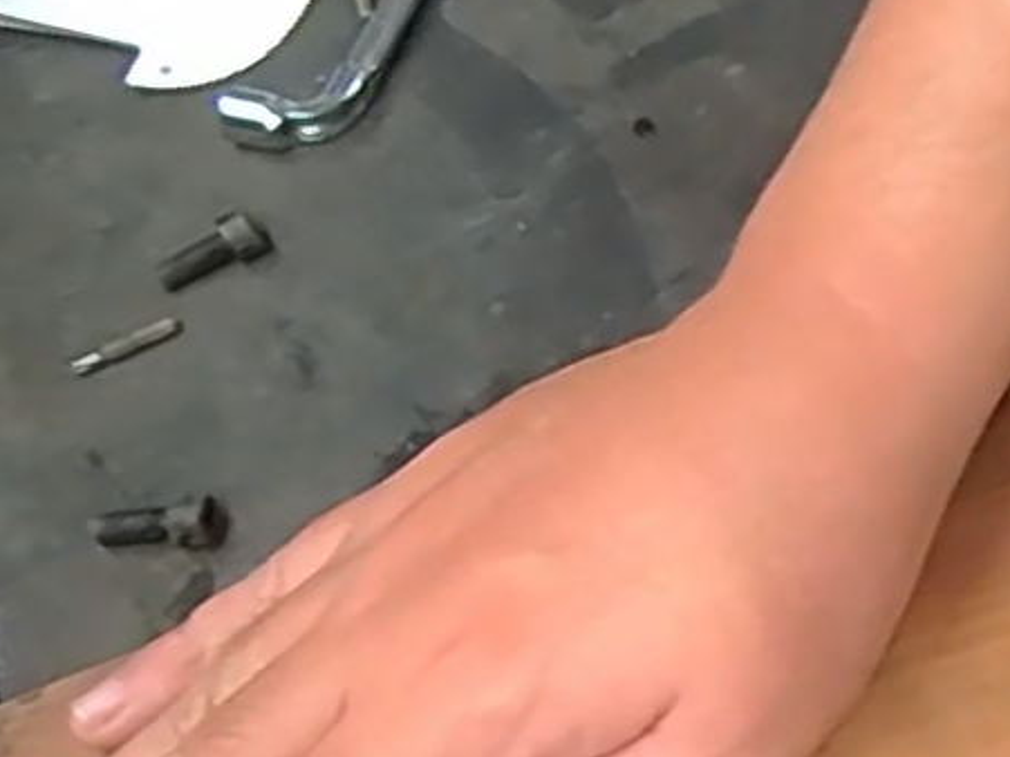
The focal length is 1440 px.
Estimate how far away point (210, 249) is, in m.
0.366
